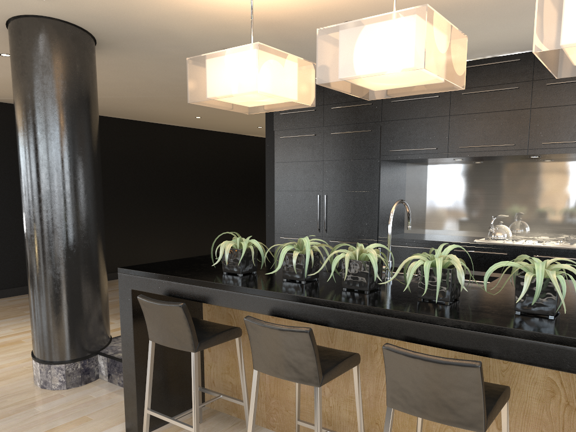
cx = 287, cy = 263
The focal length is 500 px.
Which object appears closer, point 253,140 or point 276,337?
point 276,337

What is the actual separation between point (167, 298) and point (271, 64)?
1.56m

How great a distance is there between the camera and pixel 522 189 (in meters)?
5.11

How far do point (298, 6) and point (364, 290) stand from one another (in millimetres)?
2086

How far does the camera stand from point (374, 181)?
17.5ft

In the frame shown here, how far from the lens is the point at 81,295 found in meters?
3.87

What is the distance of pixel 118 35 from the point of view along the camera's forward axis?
390cm

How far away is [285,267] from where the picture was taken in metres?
2.60

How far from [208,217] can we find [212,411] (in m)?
7.14

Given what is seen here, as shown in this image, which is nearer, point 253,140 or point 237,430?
point 237,430

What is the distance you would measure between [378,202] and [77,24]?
3.22 metres

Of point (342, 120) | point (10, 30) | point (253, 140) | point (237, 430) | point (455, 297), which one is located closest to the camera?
point (455, 297)

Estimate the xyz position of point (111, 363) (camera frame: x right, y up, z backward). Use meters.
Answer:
(-1.40, -0.79, -3.95)

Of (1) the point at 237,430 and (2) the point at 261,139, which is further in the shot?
(2) the point at 261,139

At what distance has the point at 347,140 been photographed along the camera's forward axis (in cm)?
546

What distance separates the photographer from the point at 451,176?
5515 mm

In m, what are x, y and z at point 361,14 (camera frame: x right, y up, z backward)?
(0.51, 1.72, -3.42)

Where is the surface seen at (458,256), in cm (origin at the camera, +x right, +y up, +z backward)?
(168, 7, -489)

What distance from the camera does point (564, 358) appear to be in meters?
1.62

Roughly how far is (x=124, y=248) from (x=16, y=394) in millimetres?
5124

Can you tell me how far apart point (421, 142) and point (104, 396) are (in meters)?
3.72

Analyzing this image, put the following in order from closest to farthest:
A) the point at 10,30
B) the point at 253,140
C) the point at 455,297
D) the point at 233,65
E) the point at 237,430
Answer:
the point at 455,297
the point at 233,65
the point at 237,430
the point at 10,30
the point at 253,140

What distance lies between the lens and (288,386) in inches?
122
